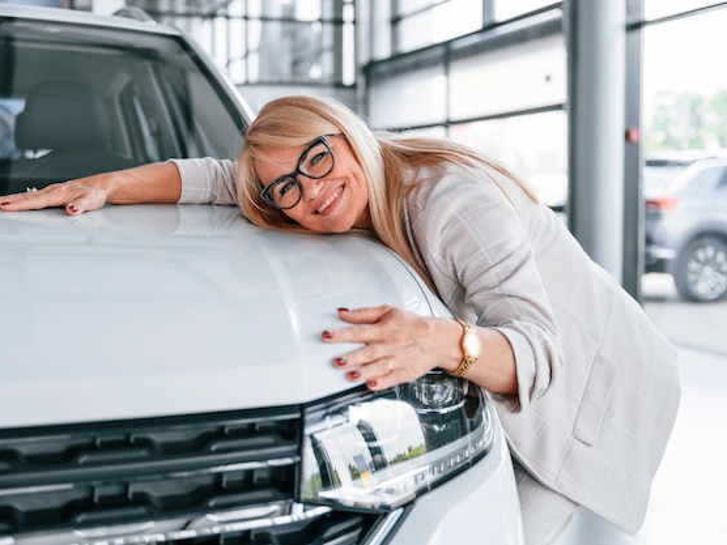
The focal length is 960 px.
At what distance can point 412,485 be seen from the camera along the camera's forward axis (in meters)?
1.33

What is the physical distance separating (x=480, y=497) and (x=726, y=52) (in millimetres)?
7296

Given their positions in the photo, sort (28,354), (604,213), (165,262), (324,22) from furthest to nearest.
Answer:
(324,22) > (604,213) > (165,262) > (28,354)

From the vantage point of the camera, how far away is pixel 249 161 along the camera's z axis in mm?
1932

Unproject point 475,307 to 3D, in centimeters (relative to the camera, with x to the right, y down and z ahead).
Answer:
(19, 6, 168)

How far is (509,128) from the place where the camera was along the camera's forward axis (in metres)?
11.1

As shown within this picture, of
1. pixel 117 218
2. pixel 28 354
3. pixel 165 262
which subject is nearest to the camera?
pixel 28 354

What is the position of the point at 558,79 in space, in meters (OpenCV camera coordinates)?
(2.02, -2.00, 9.94)

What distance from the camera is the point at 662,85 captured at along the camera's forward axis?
8512 mm

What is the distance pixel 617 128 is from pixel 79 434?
7.46 m

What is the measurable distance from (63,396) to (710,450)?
13.3ft

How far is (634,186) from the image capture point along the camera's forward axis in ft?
27.3

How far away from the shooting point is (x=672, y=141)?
8582 millimetres

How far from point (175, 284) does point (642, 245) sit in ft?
24.9

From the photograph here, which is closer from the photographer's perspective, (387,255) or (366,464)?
(366,464)

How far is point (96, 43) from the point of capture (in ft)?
9.14

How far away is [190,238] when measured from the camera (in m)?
1.66

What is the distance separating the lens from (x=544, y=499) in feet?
5.95

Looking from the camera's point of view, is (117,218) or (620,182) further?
(620,182)

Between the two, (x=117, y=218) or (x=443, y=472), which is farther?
(x=117, y=218)

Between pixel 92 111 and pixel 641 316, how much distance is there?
1.60 m

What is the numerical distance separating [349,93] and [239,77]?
178 cm

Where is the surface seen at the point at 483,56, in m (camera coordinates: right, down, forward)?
(1.44, -2.60, 11.59)
